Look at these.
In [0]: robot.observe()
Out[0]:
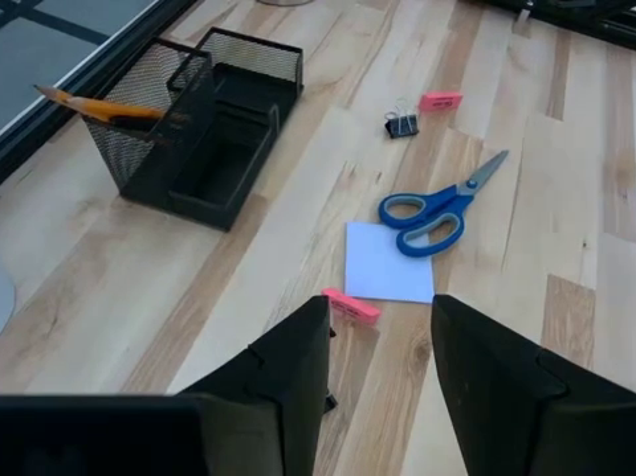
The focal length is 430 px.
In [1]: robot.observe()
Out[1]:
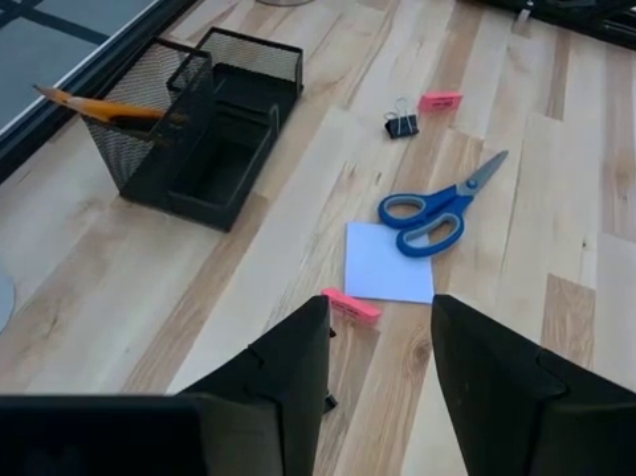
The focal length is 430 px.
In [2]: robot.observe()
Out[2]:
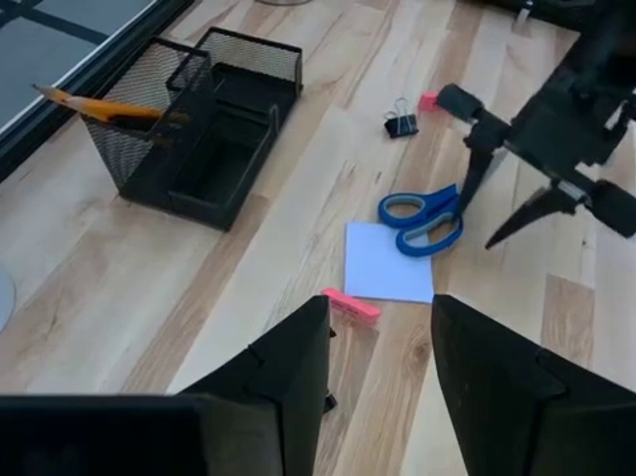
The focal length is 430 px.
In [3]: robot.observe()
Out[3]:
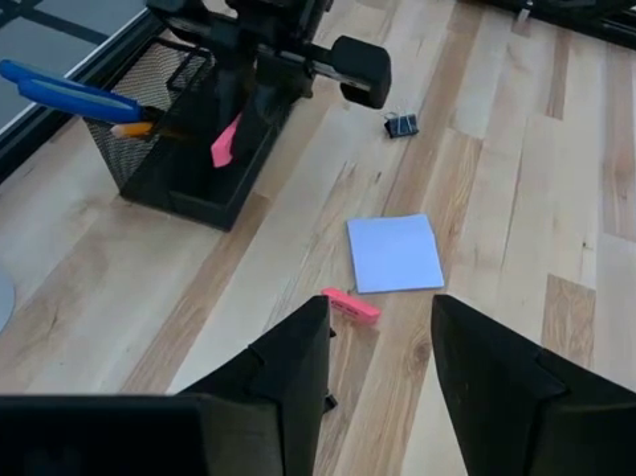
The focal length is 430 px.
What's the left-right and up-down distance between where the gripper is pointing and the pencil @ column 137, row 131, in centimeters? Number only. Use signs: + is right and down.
(-15.1, -2.7)

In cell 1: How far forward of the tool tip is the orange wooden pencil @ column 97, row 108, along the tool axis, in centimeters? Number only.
22.2

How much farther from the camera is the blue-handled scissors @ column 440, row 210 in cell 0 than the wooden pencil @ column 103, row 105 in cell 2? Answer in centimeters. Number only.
10.1

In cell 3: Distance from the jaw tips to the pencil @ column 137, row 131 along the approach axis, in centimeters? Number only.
19.9

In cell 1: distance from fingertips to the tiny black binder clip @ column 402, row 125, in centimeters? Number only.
38.9

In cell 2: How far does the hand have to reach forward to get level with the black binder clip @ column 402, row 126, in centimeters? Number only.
38.3

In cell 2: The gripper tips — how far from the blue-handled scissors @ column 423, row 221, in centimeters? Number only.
29.8

